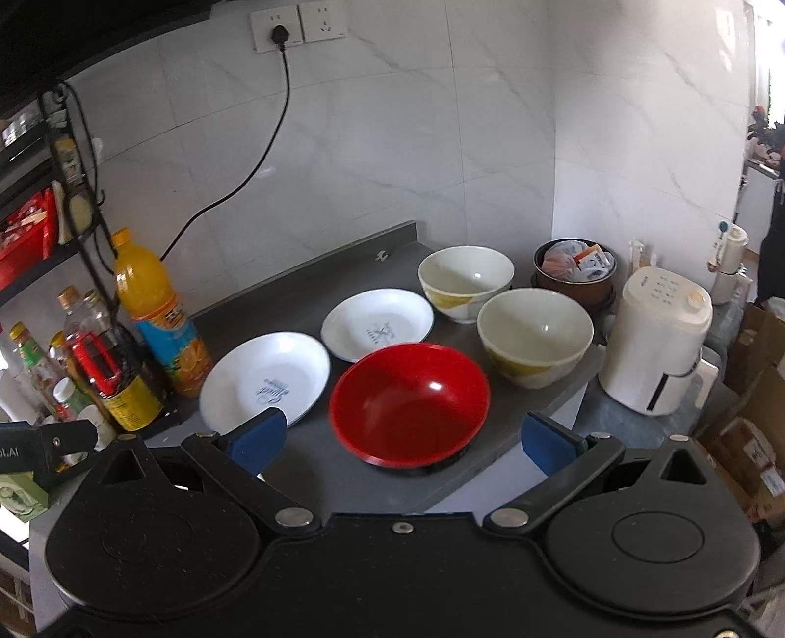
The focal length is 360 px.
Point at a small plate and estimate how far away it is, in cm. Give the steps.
Position in the image: (378, 323)
Opposite edges: (321, 338), (430, 305)
Apparent size = sqrt((430 - 321)^2 + (338 - 305)^2) = 114 px
True size: about 17.6 cm
Distance = focal length * true size / apparent size = 360 * 17.6 / 114 = 55.6 cm
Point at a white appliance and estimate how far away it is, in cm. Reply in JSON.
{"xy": [657, 343], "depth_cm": 54.7}
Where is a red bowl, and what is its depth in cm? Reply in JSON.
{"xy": [409, 400], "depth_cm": 43.0}
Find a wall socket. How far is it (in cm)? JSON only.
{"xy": [323, 20], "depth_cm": 46.3}
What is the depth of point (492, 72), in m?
0.709
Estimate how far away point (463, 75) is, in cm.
67.6
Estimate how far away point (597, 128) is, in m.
0.800
